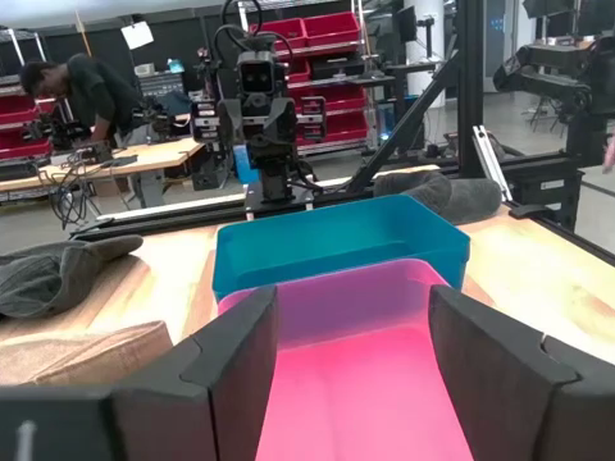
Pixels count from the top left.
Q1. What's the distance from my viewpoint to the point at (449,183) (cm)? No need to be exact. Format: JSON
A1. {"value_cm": 64}

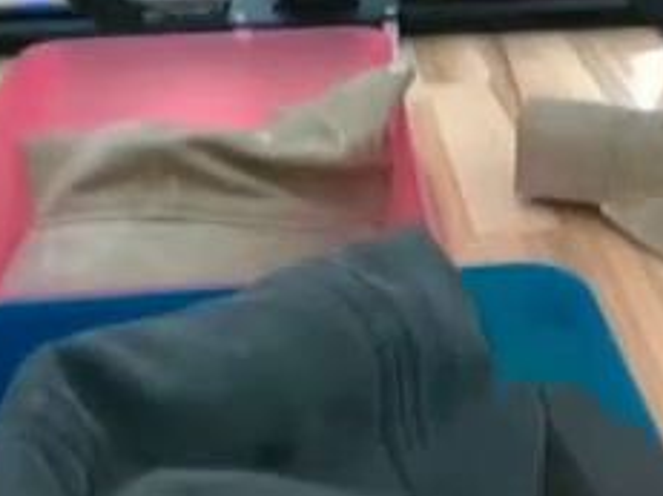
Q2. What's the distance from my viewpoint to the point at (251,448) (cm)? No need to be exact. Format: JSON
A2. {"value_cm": 22}

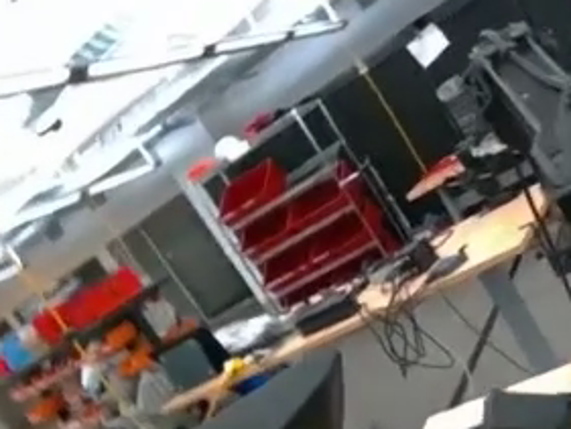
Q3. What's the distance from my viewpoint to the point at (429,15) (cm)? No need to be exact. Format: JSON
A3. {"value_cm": 511}

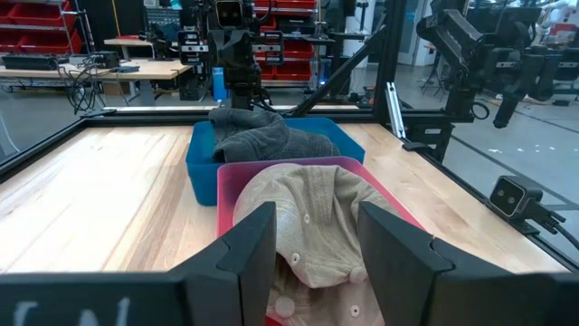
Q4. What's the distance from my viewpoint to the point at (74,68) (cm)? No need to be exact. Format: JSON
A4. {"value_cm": 185}

